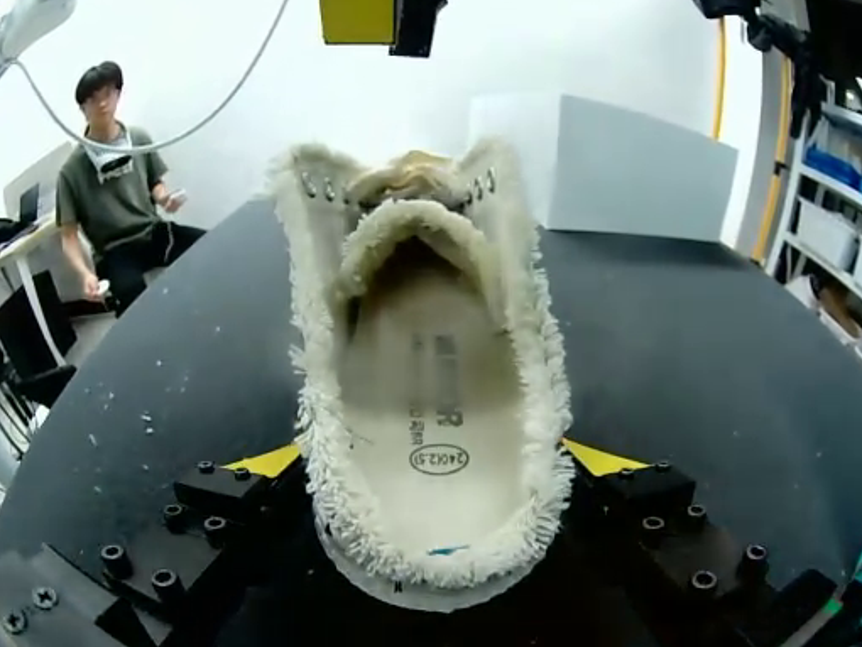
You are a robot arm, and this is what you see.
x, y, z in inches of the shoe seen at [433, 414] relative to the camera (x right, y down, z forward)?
(0.0, 1.2, 4.5)
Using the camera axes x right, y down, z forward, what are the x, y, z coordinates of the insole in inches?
(-0.1, 0.8, 5.0)
